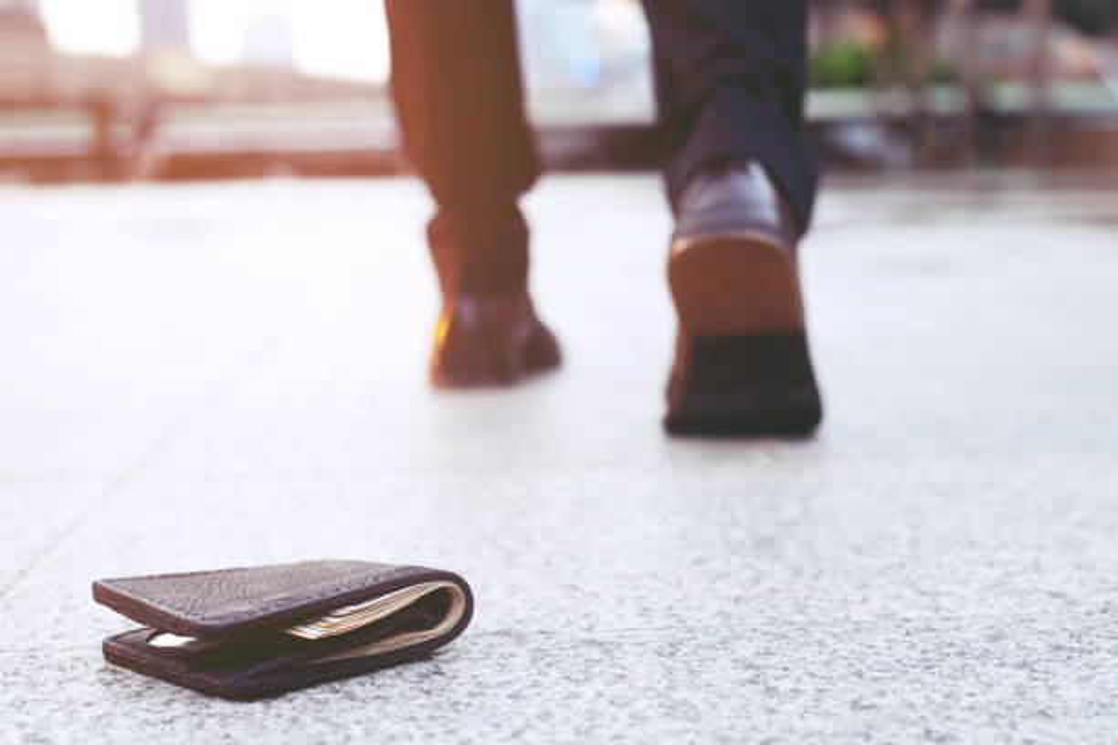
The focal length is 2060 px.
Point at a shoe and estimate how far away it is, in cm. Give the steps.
Pixel: (738, 313)
Opposite edges: (727, 163), (746, 433)
Size in pixels = sqrt((746 - 727)**2 + (433 - 163)**2) = 271 px
Actual size ~ 16.0 cm
Depth = focal length * actual size / size in pixels = 2060 * 16.0 / 271 = 121.6 cm
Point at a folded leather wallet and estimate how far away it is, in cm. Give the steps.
Pixel: (280, 623)
Opposite edges: (105, 641), (470, 612)
Size in pixels = sqrt((470 - 105)**2 + (641 - 612)**2) = 366 px
Actual size ~ 14.3 cm
Depth = focal length * actual size / size in pixels = 2060 * 14.3 / 366 = 80.5 cm
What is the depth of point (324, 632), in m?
0.80
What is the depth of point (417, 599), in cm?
83.0
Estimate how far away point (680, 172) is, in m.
1.26
